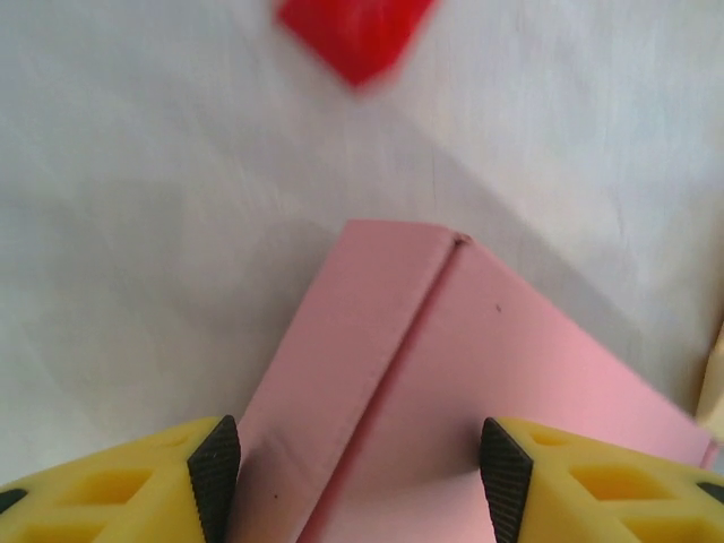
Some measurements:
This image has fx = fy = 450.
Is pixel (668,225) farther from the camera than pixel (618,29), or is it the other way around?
Pixel (668,225).
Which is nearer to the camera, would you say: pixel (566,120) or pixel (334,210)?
Pixel (334,210).
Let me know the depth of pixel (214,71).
4.2in.
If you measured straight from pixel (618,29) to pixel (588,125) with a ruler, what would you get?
1.6in.
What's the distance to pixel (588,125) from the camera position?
6.8in.
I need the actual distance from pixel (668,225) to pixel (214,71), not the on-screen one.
8.1in.
